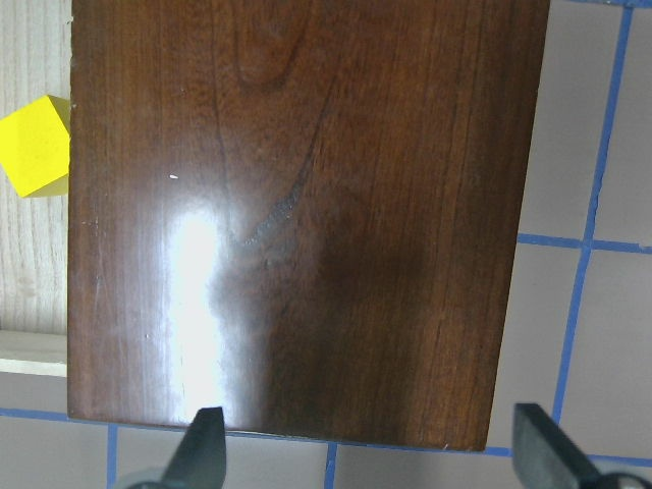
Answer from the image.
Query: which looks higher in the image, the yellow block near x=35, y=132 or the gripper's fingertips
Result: the yellow block near x=35, y=132
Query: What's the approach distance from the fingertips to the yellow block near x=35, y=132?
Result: 0.15 m
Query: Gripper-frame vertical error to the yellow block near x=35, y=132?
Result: 0.11 m up
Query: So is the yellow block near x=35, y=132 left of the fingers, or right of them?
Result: left
